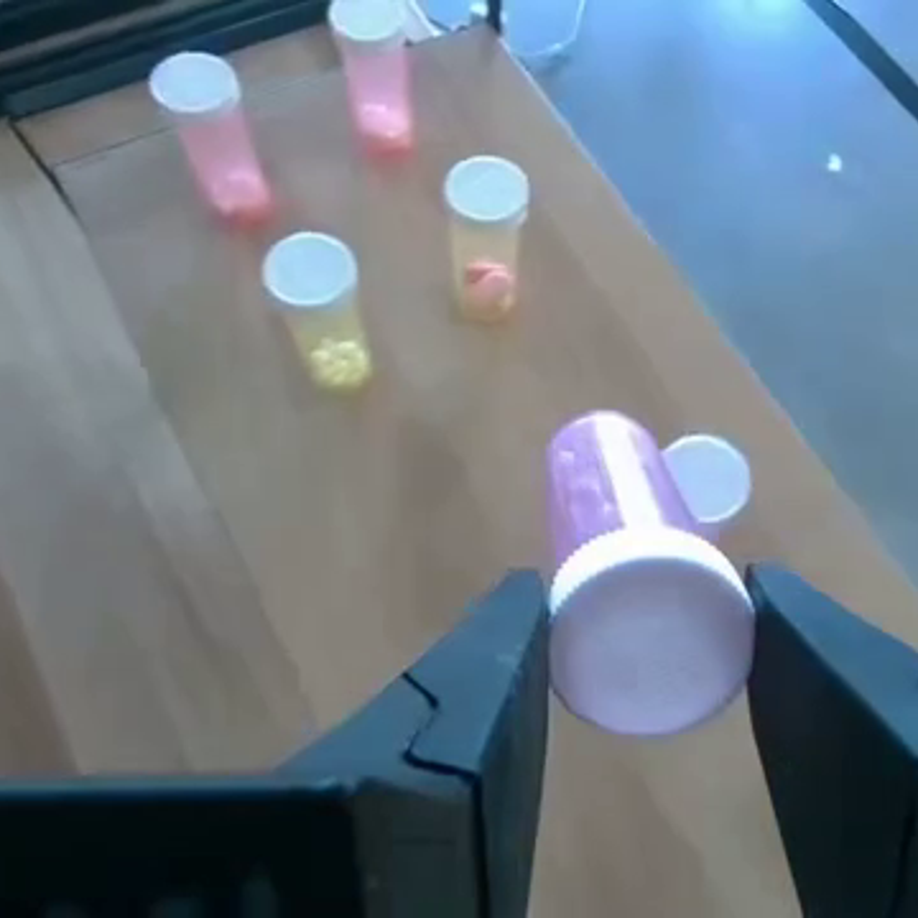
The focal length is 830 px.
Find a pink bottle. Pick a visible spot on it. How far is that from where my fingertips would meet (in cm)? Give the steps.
Where the fingertips would meet: at (655, 604), depth ≈ 10.9 cm
Pink bottle: at (189, 80), depth ≈ 27.8 cm
Forward = object depth − fingertip depth = 27.8 − 10.9 = 16.9 cm
Right of the fingertips ≈ -14.1 cm
Down from the fingertips ≈ -14.8 cm
Straight-line distance = √(forward² + right² + down²) = √(16.9² + (-14.1)² + (-14.8)²) = 26.5 cm
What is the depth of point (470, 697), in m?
0.070
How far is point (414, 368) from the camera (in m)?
0.306
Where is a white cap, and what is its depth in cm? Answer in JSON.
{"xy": [648, 597], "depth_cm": 9.6}
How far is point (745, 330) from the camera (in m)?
1.472
